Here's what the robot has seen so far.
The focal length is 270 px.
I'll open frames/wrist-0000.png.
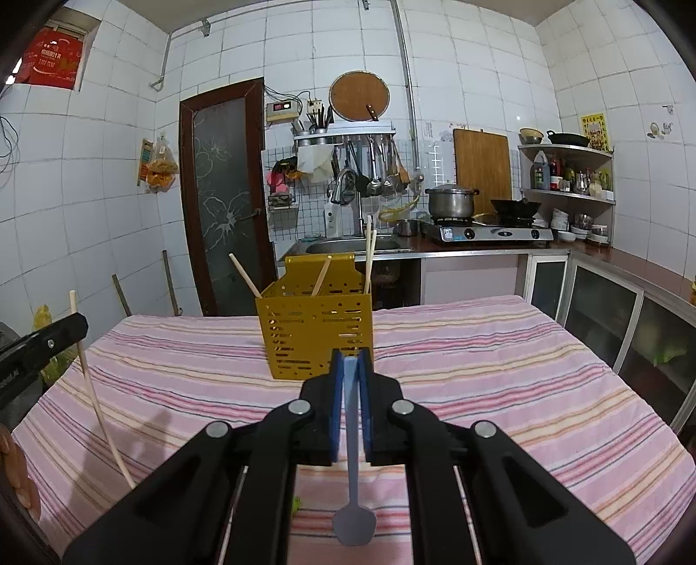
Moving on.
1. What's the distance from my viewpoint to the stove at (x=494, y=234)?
114.4 centimetres
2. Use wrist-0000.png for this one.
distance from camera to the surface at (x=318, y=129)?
137.0 centimetres
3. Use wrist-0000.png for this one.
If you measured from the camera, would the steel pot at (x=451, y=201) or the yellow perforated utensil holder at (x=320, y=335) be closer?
the yellow perforated utensil holder
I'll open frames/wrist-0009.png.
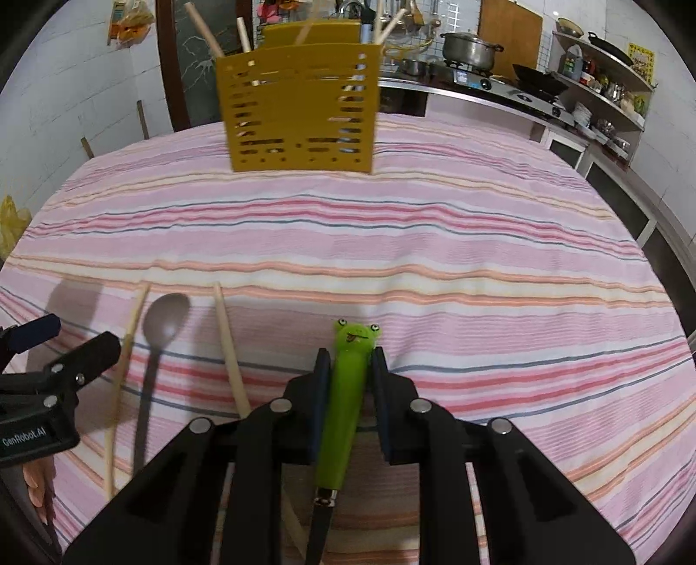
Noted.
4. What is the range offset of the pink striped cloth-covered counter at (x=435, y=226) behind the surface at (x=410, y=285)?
3.4 centimetres
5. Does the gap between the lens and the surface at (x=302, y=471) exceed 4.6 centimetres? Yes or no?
yes
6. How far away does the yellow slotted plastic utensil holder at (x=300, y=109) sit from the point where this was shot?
20.2 centimetres
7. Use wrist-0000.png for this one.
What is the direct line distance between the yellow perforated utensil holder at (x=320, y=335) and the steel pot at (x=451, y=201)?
111.1 centimetres
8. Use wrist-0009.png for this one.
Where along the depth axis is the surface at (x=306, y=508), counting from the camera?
8.1 centimetres
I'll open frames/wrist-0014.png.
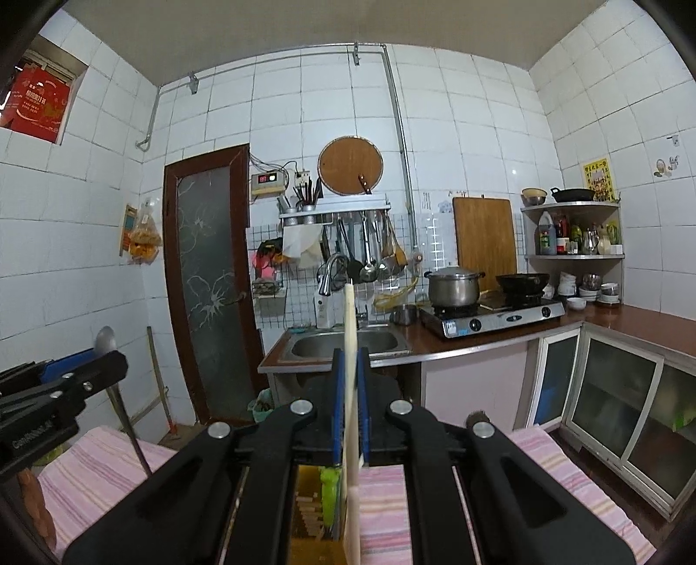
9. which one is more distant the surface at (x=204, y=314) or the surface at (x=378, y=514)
the surface at (x=204, y=314)
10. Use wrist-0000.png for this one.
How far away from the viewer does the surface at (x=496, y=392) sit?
28.9 centimetres
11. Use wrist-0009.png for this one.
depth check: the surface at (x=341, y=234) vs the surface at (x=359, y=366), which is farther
the surface at (x=341, y=234)
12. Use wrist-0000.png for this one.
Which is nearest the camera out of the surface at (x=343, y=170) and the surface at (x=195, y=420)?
the surface at (x=195, y=420)
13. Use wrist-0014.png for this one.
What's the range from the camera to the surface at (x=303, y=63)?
135.1 centimetres
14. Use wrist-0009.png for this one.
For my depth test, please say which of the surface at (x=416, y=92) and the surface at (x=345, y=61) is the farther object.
the surface at (x=416, y=92)
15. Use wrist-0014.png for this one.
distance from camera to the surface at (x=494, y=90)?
140.2 centimetres
